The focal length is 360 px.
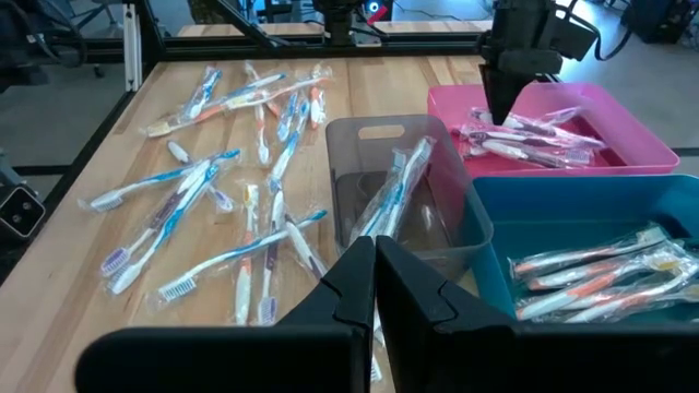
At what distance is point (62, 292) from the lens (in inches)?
13.69

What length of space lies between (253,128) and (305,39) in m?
0.294

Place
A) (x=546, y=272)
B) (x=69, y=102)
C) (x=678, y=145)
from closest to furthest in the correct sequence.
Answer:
1. (x=546, y=272)
2. (x=678, y=145)
3. (x=69, y=102)

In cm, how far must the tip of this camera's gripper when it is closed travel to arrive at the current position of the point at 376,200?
27.9

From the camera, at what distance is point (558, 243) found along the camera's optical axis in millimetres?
388

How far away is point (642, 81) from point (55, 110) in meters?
3.746

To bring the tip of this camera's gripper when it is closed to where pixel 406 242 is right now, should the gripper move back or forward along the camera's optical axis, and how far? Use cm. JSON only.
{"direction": "forward", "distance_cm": 28.2}

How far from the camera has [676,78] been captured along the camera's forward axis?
7.700 ft

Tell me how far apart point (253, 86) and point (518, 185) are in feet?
1.453

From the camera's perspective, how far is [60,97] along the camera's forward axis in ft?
7.373

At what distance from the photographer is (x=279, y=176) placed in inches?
18.01

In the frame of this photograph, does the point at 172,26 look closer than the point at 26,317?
No

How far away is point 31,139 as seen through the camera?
194.5cm

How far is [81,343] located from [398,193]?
327 millimetres

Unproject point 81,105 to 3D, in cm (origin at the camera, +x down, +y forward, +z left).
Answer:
(-54.7, 218.6, 165.8)

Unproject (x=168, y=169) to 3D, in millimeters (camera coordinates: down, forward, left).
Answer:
(-32, 472, 239)

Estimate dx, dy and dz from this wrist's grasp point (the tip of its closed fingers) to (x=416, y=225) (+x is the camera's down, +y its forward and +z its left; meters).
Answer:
(0.018, 0.300, -0.068)

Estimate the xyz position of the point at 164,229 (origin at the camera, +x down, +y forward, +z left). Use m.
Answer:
(0.040, 0.391, 0.203)

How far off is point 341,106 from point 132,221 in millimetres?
342

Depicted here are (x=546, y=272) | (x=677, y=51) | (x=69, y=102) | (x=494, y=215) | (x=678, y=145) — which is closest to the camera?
(x=546, y=272)

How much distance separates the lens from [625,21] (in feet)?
9.415

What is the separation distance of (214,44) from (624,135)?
723 millimetres

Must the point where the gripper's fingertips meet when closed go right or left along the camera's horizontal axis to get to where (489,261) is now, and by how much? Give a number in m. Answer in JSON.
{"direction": "right", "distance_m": 0.114}

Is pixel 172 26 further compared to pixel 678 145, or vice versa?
pixel 678 145

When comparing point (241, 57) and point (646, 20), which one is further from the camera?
point (646, 20)

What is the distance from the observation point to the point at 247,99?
575 mm

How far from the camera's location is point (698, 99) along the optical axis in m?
2.154
